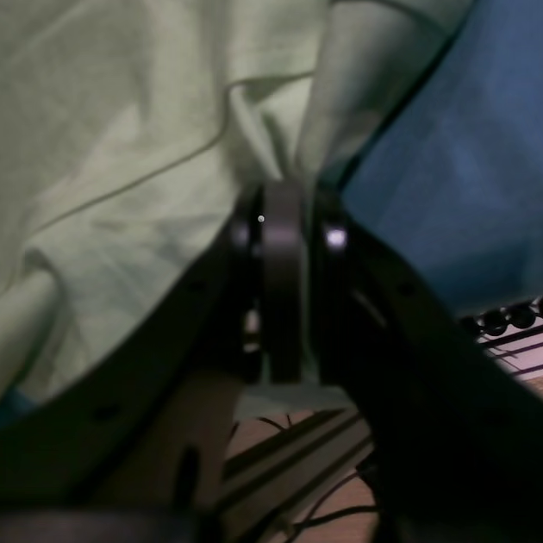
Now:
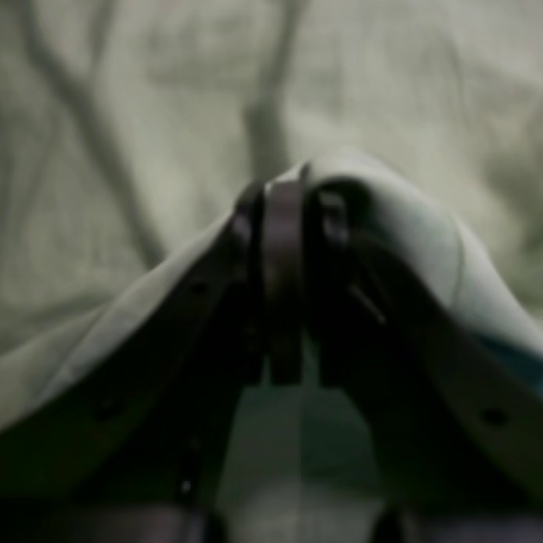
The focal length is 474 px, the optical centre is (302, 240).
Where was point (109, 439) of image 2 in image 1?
on the gripper
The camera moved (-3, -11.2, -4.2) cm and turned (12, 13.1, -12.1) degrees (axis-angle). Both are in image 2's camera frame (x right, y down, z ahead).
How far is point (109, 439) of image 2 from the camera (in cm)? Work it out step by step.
Same point in image 1: it moves with the camera, so can't triangulate
Depth ≈ 5.2 cm
